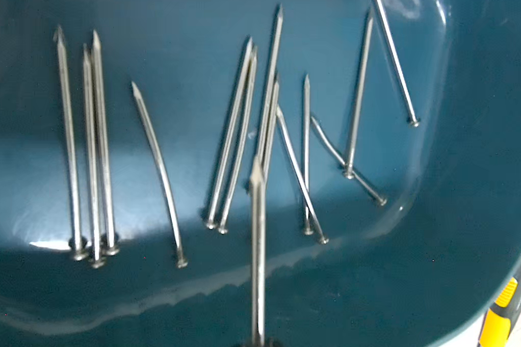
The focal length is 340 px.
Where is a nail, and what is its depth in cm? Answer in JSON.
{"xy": [140, 103], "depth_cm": 12.2}
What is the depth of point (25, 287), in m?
0.124
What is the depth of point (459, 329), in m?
0.159
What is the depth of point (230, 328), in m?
0.147
